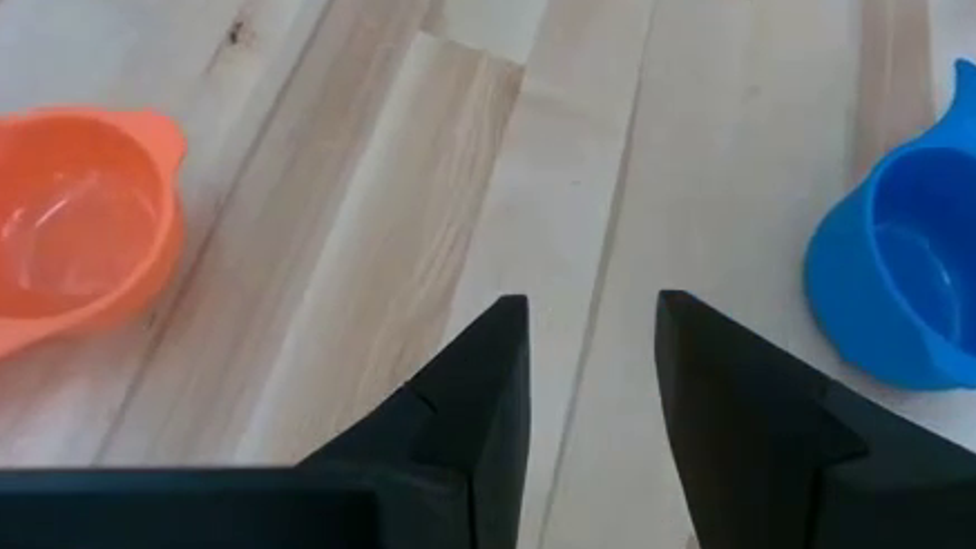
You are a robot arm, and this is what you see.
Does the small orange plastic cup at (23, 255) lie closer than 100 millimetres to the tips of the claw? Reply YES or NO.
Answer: NO
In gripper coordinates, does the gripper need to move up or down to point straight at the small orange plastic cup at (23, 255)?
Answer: down
